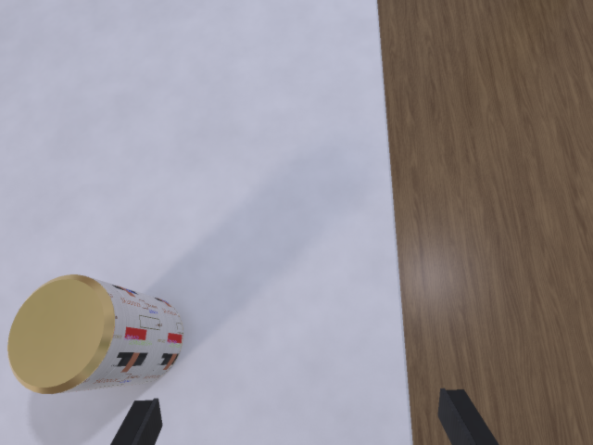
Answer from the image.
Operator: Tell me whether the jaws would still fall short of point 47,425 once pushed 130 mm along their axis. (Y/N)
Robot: Y
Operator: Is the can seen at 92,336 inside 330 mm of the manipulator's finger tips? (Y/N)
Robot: Y
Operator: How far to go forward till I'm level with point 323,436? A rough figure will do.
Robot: Approx. 140 mm
